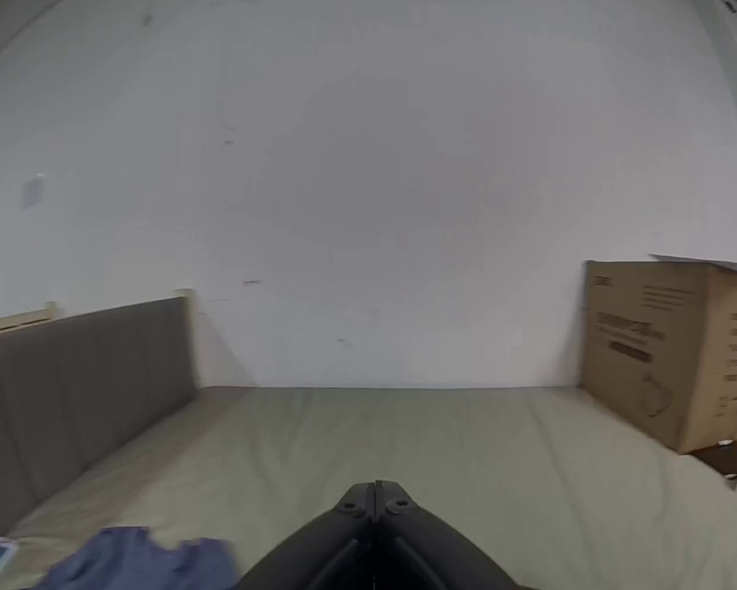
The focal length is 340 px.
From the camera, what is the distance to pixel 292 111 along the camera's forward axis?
1.14 meters

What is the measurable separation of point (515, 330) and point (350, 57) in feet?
3.99

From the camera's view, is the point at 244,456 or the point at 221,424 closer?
the point at 244,456

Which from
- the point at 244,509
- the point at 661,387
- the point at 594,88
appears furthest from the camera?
the point at 594,88

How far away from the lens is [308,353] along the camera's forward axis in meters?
1.19

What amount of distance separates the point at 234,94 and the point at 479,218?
105.8 centimetres

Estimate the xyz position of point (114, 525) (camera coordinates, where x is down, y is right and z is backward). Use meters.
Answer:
(0.383, -0.456, -0.381)

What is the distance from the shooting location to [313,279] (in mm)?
1174

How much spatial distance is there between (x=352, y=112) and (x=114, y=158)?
1.07 m

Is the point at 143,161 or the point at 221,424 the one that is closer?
the point at 221,424

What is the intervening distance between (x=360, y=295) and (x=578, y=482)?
87.5 centimetres

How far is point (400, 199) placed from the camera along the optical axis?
3.758 feet

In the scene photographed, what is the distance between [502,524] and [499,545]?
0.05 metres

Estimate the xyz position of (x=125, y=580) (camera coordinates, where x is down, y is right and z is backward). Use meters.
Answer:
(0.389, -0.358, -0.270)

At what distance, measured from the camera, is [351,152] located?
1140mm

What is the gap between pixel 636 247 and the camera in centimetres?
111.1

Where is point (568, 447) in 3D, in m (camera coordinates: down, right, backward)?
(0.360, 0.499, -0.672)

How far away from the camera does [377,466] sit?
25.37 inches

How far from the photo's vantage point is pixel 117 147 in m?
1.17

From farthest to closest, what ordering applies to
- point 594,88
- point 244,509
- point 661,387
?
point 594,88, point 661,387, point 244,509

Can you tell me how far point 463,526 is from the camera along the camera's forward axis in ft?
1.45

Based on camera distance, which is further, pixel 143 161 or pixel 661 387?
pixel 143 161

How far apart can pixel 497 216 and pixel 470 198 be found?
11.7 centimetres
